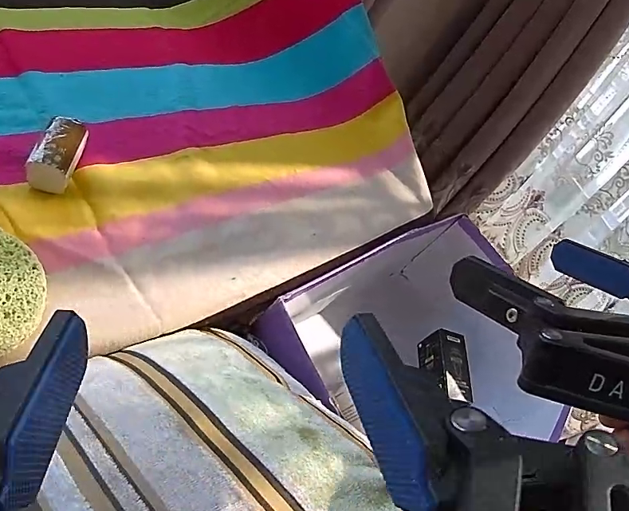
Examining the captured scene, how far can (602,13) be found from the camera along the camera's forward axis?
0.795 meters

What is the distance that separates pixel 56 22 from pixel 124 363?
0.339 metres

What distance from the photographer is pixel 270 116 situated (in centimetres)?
45.1

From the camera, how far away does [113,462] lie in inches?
5.95

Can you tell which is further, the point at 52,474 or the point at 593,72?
the point at 593,72

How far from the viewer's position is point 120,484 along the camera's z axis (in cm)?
14.4

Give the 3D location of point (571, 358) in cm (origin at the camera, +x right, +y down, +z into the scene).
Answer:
(7.8, 3.2, 13.1)

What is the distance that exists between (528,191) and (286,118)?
3.024 feet

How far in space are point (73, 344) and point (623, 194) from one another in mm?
1183

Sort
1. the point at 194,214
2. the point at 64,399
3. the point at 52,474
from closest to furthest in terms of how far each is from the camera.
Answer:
the point at 64,399 → the point at 52,474 → the point at 194,214

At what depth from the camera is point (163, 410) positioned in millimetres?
184

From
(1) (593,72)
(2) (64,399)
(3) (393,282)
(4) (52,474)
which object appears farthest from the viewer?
(1) (593,72)

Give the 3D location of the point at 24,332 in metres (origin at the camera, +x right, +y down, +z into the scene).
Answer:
(-0.135, 0.041, 0.202)

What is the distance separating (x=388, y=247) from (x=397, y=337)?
14.1 cm

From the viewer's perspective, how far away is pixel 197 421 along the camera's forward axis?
0.603 ft

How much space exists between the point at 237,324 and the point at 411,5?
77.7cm

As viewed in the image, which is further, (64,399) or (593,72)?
(593,72)

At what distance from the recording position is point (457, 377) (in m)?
0.482

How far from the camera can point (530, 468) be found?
0.077 meters

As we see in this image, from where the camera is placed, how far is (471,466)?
0.073 metres

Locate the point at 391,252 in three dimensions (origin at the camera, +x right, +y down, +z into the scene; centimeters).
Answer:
(7.3, -0.2, 45.8)

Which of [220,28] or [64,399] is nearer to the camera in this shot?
[64,399]

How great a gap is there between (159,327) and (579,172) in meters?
1.110
